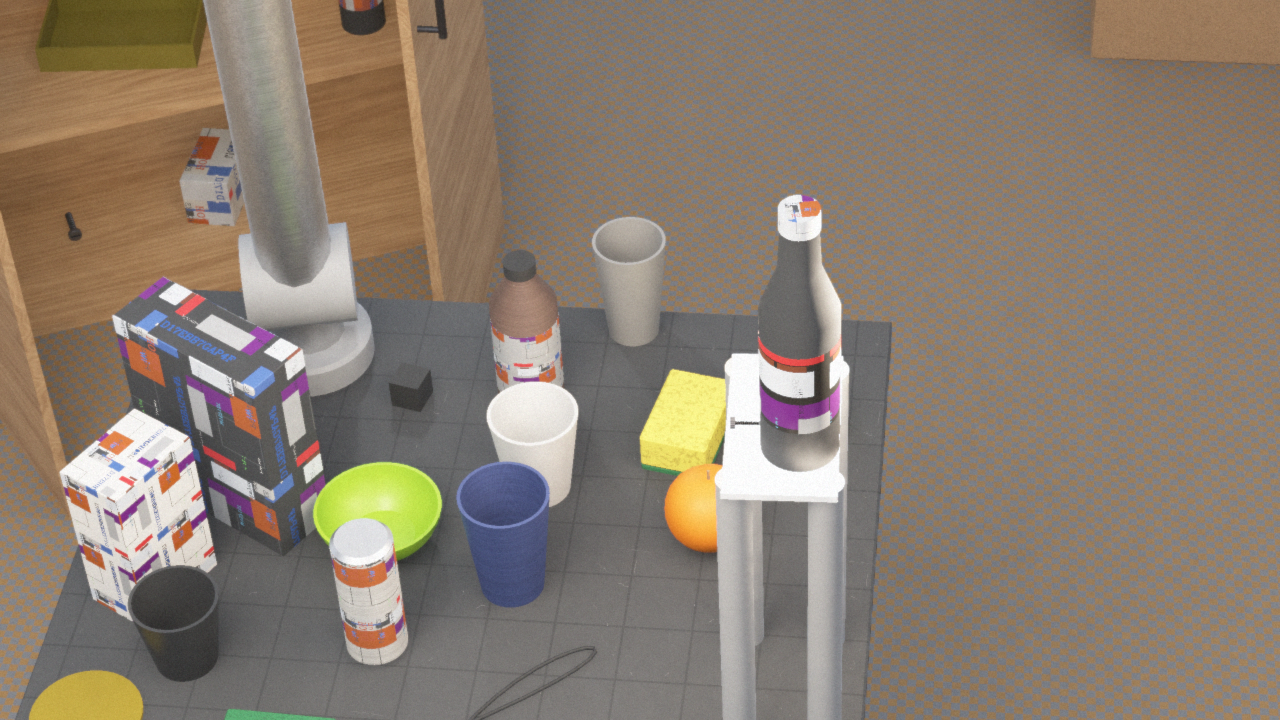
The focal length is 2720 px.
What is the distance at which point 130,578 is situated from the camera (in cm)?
232.7

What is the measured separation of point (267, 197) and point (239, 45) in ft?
0.627

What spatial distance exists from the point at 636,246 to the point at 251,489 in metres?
0.453

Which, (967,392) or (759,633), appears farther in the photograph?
(967,392)

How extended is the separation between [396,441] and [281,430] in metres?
0.202

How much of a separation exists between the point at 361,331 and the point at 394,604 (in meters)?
0.385

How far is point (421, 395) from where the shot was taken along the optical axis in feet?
8.358

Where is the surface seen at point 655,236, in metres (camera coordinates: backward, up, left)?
(-2.570, 0.117, -0.015)

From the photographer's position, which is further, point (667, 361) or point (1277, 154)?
point (1277, 154)

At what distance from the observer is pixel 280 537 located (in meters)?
2.408

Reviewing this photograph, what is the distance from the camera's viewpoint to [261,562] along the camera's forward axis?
7.944 feet

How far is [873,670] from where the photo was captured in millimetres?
3242

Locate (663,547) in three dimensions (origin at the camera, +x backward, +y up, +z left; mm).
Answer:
(-2414, -166, -21)

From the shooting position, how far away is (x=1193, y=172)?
389.9 centimetres

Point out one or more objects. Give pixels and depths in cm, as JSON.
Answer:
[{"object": "bottle", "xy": [525, 325], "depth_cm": 246.9}, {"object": "box", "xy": [136, 507], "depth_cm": 228.7}]

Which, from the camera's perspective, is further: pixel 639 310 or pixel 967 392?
pixel 967 392

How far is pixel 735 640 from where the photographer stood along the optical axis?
2.135m

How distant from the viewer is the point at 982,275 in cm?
375.4
